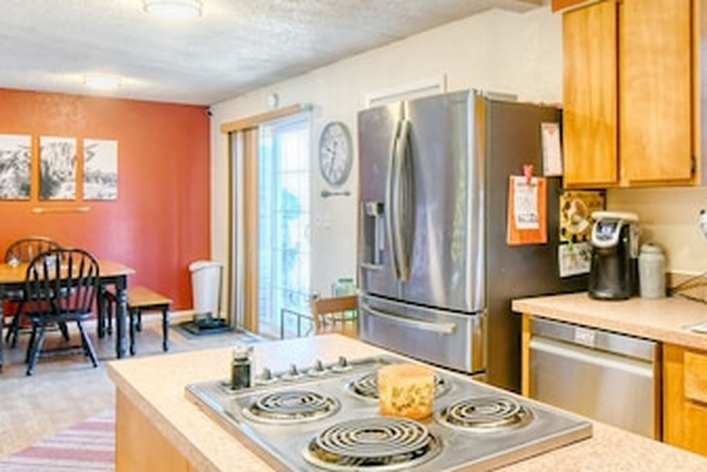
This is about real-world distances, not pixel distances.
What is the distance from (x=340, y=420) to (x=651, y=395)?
1349 millimetres

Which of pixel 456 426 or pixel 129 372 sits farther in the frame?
pixel 129 372

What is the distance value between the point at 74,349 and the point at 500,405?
548 cm

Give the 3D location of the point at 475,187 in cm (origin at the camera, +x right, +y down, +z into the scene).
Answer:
(48, -19, 274)

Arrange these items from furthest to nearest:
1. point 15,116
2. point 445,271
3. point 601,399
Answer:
1. point 15,116
2. point 445,271
3. point 601,399

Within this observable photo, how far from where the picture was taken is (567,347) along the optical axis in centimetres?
254

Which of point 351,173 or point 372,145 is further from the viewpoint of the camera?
point 351,173

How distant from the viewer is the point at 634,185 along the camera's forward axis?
8.56 ft

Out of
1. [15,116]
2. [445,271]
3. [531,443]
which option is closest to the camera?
[531,443]

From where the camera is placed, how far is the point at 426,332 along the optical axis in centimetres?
297

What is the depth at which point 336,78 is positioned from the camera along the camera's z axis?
5.15 m

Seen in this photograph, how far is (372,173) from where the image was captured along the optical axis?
11.0ft

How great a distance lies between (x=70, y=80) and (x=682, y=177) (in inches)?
209

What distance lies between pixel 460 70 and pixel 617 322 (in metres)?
2.00

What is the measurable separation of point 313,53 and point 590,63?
2505 mm

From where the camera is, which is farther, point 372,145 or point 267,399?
point 372,145

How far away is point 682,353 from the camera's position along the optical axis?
6.98ft

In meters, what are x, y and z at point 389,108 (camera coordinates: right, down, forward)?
(0.17, -0.59, 3.21)

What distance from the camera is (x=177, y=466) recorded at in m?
1.52

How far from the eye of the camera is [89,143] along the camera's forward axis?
7.09 metres

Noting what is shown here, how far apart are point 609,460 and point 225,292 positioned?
6523mm

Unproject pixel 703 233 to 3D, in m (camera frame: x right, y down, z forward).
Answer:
(1.39, 0.00, 2.62)

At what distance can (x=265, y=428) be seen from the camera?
1.29 meters
